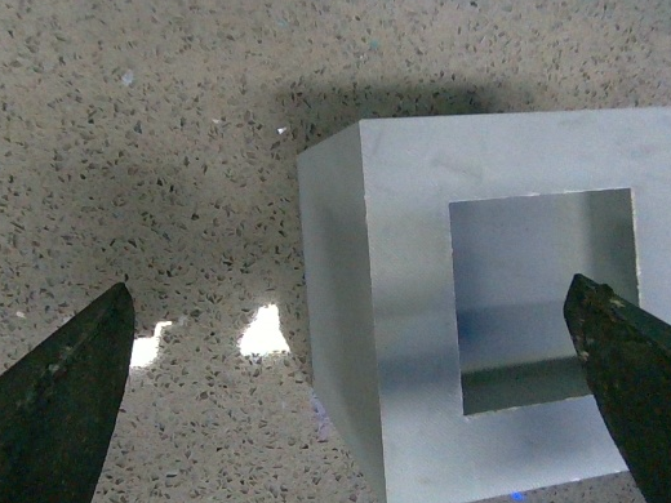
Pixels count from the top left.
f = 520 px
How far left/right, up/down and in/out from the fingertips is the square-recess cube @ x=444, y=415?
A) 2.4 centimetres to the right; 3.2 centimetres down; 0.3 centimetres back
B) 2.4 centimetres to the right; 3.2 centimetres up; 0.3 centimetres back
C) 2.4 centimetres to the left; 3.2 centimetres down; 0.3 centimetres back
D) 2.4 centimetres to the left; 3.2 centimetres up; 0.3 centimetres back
A

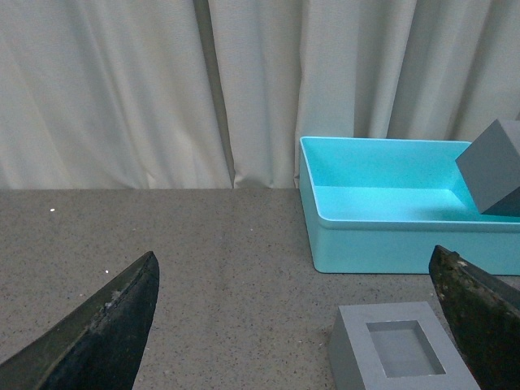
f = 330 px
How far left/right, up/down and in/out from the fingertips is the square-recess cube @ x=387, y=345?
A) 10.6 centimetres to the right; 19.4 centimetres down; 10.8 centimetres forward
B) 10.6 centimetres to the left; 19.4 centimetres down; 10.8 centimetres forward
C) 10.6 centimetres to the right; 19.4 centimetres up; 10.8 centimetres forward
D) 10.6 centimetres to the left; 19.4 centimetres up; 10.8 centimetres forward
A

